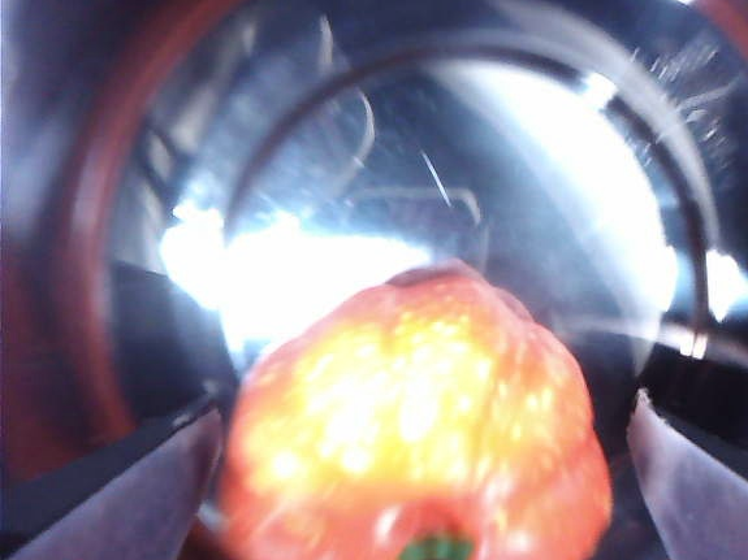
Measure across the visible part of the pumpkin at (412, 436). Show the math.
Actual size ≈ 6.9 cm
Edge pixels: (229, 436), (596, 436)
Size in pixels = 596 − 229 = 367 px
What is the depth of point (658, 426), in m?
0.11
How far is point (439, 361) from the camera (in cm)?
10.0
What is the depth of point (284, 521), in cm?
9.9
